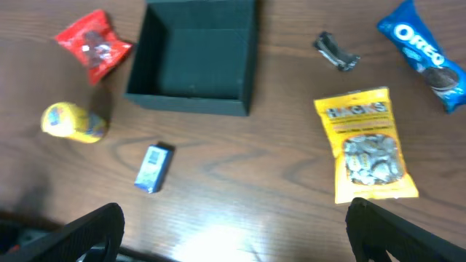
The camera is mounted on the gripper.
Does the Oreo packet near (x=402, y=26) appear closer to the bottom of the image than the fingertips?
No.
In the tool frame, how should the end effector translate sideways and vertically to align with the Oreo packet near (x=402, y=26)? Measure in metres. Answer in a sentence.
The in-plane displacement from the gripper axis to the Oreo packet near (x=402, y=26) amounts to 0.27 meters right and 0.07 meters up.
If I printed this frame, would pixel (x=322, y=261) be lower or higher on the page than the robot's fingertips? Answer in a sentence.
In the frame, pixel (x=322, y=261) appears lower than the robot's fingertips.
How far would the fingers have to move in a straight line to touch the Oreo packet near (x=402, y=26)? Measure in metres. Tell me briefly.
roughly 0.44 meters
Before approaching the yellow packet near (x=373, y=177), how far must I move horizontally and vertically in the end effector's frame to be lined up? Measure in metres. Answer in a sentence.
To line the gripper up with the yellow packet near (x=373, y=177) in its own frame, it should move 0.20 meters right and 0.13 meters down.
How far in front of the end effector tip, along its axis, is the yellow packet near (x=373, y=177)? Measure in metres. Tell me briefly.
Around 0.21 meters forward.
